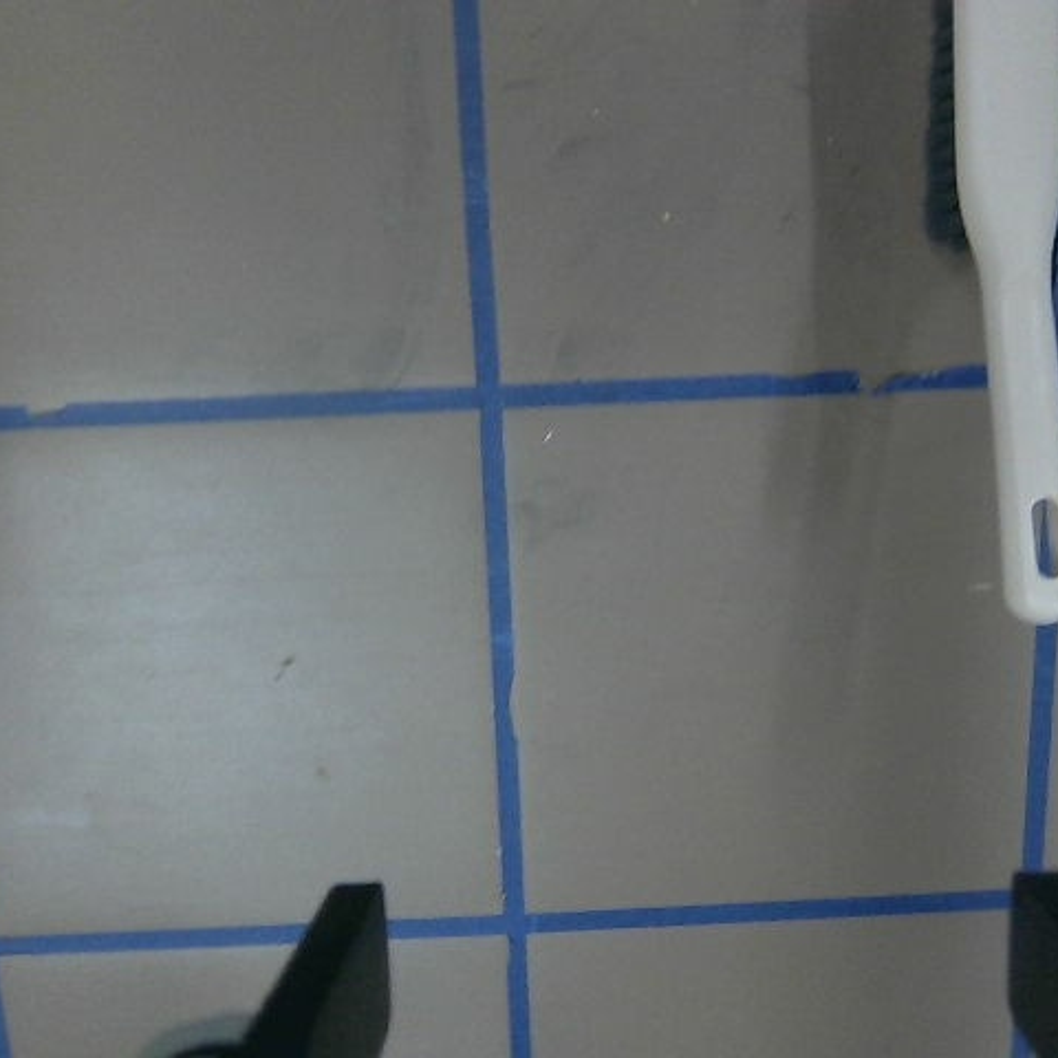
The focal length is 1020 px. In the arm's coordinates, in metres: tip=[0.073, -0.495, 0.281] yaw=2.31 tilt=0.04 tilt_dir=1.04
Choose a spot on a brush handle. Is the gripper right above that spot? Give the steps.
Brush handle: at (1012, 42)
Spot straight below the gripper: (639, 576)
Gap right in the picture ≈ 0.130 m
Gap up in the picture ≈ 0.197 m
Picture right, in the arm's axes = (cos(yaw), sin(yaw)) = (cos(2.31), sin(2.31)) = (-0.674, 0.739)
Picture up, in the arm's axes = (-sin(yaw), cos(yaw)) = (-0.739, -0.674)
Move = gap right × picture right + gap up × picture up = 0.130 × (-0.674, 0.739) + 0.197 × (-0.739, -0.674) = (-0.233, -0.037) m
New position = tip + move = (0.073, -0.495) + (-0.233, -0.037) = (-0.160, -0.532) m
Length of the move = √((-0.233)² + (-0.037)²) = 0.236 m
Lined up (within 0.02 m)? 0.236 ≥ 0.02, so no
